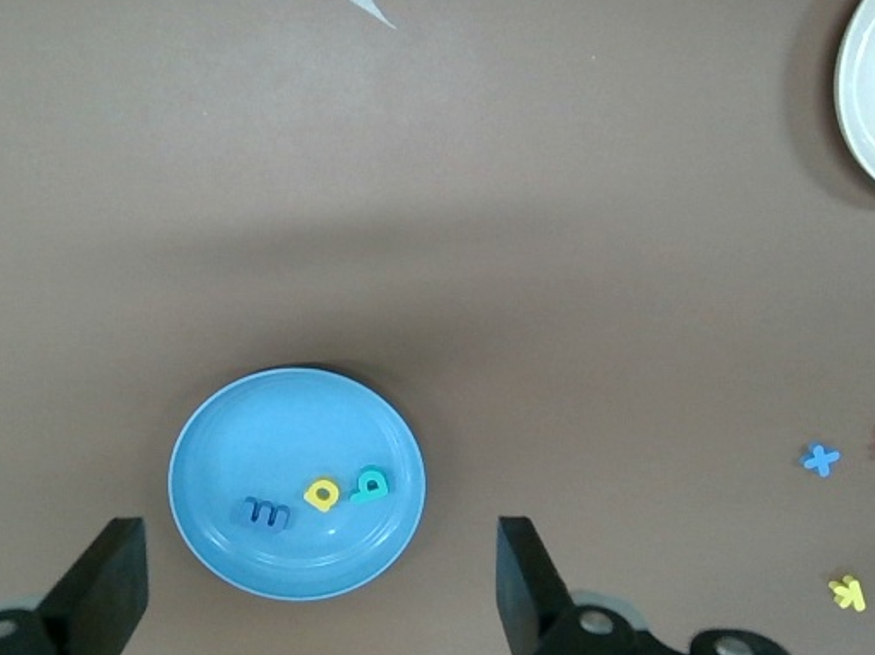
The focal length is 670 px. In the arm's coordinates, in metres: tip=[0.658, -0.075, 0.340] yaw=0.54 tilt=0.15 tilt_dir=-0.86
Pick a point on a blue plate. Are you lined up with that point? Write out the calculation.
Blue plate: pixel (290, 426)
Where the gripper would land: (337, 261)
Gap right in the picture: about -0.040 m
Gap up in the picture: about -0.130 m
Picture right, in the arm's axes = (cos(yaw), sin(yaw)) = (cos(0.54), sin(0.54)) = (0.858, 0.514)
Picture up, in the arm's axes = (-sin(yaw), cos(yaw)) = (-0.514, 0.858)
Move = gap right * picture right + gap up * picture up = -0.040 * (0.858, 0.514) + (-0.130) * (-0.514, 0.858) = (0.033, -0.132) m
Goal = tip + move = (0.658, -0.075) + (0.033, -0.132) = (0.691, -0.207) m
Distance to move = sqrt(0.033^2 + (-0.132)^2) = 0.136 m
Lined up (within 0.02 m)? 0.136 >= 0.02, so no
